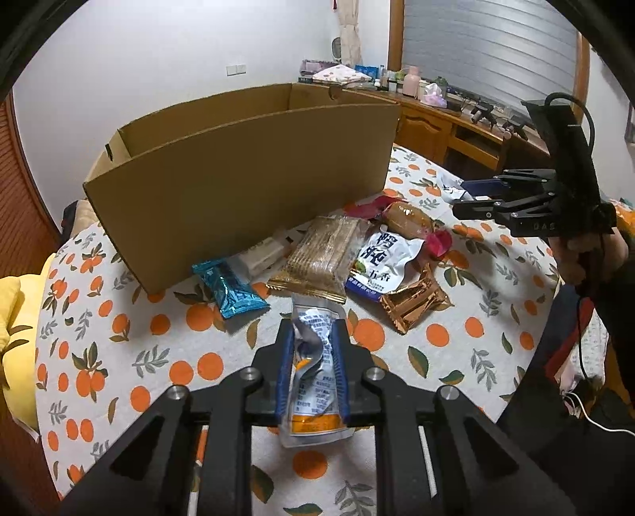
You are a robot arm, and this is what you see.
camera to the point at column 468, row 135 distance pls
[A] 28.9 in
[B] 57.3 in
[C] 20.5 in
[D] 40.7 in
[D]

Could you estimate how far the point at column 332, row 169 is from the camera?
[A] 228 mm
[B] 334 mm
[A]

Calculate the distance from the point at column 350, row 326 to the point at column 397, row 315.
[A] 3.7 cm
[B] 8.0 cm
[A]

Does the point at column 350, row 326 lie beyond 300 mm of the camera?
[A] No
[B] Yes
[A]

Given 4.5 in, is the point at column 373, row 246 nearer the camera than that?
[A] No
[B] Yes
[A]

